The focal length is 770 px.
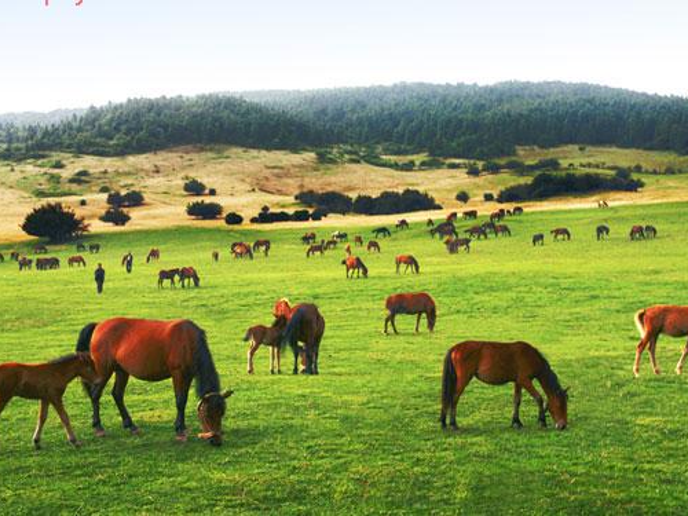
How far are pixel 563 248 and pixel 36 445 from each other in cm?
4795

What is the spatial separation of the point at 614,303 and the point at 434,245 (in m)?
32.6

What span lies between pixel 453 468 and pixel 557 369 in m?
8.73

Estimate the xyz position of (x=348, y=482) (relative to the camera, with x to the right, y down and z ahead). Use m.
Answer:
(0.07, 3.41, 11.74)

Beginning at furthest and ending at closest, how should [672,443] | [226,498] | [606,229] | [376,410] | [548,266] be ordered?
[606,229]
[548,266]
[376,410]
[672,443]
[226,498]

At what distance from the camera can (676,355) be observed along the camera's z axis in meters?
21.7

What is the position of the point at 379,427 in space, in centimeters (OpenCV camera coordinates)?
(66, 318, 1451)

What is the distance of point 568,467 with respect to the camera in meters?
12.1

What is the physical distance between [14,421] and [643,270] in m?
35.6

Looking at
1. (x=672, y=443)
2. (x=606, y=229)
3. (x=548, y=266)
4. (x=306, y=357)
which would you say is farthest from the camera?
(x=606, y=229)

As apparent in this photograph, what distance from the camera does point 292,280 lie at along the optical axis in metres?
44.9

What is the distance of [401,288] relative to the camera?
130ft

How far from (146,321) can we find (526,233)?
55791 mm

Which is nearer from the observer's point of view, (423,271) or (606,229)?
(423,271)

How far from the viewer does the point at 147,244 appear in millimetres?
78645

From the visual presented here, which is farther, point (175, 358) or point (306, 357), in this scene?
point (306, 357)

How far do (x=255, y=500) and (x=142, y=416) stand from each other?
5096 mm

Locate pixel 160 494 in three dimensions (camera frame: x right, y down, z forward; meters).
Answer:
(-2.68, 3.46, 11.37)

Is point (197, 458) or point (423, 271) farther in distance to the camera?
point (423, 271)

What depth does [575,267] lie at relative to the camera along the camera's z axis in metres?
44.7

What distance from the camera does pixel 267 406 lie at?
53.2 feet

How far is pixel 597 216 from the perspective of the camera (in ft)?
241

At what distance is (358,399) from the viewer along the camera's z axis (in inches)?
654
